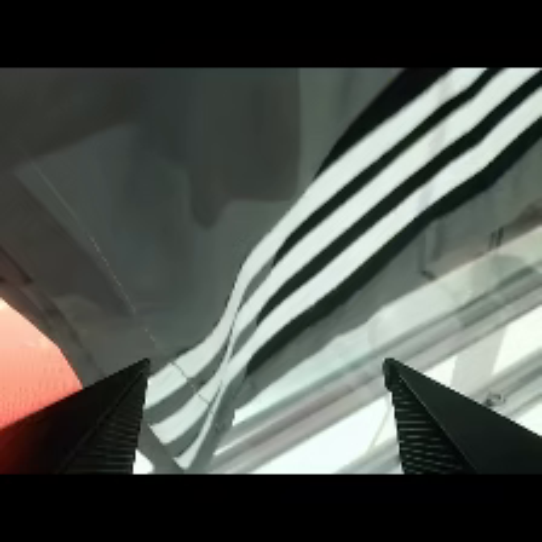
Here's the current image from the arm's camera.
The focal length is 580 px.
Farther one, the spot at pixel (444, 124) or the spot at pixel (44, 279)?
the spot at pixel (444, 124)
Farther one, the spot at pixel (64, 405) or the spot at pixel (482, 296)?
the spot at pixel (482, 296)
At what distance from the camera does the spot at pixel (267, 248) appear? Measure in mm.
232 mm
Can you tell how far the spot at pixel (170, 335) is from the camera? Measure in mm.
234 mm
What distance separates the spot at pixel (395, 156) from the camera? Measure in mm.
237 mm
